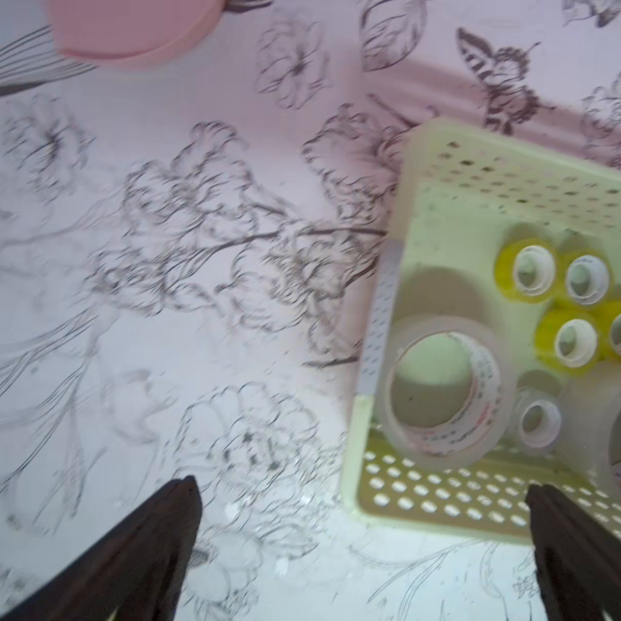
Q: Where does the storage box @ (553, 182) sit laterally compared with the fingertips? Answer in inches. Use signs: + is left.
A: -4.6
Q: In the wrist cam, what up/down offset separates the end effector's pointing axis from the storage box @ (553, 182)? Answer in inches. Count up as positive.
A: 2.1
Q: how much further forward from fingertips to the storage box @ (553, 182)
Answer in inches.
A: 6.3
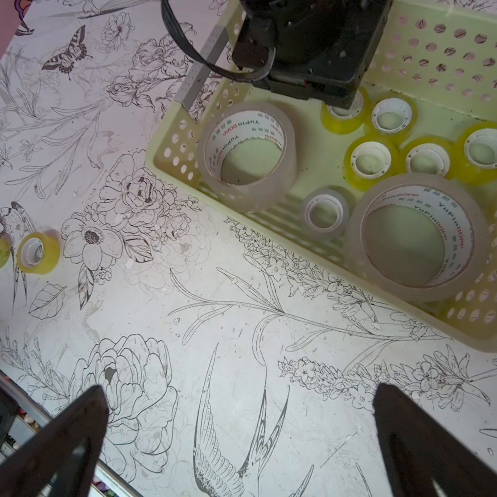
Q: Where does the storage box @ (496, 336) sit laterally compared with the fingertips? Answer in inches. Use signs: + is left.
A: -5.9
Q: how much further forward from fingertips to the storage box @ (496, 336)
Answer in inches.
A: 2.5
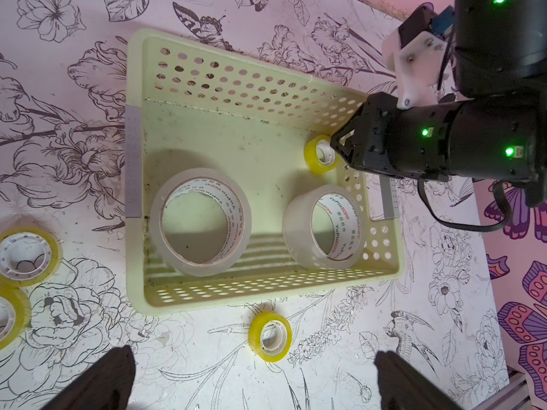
Q: Where does the small yellow roll @ (320, 154) sit laterally compared with the fingertips? Answer in inches. Use signs: + is left.
A: -3.8
Q: how much further forward from fingertips to the small yellow roll @ (320, 154)
Answer in inches.
A: 11.9
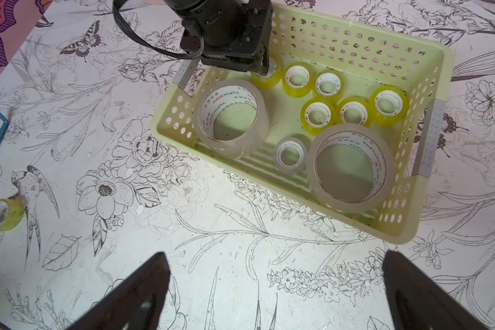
Q: Where does the storage box @ (439, 56) sit laterally compared with the fingertips? Answer in inches. Count left as positive.
A: -7.0
Q: how much further forward from fingertips to the storage box @ (439, 56)
Answer in inches.
A: 7.8
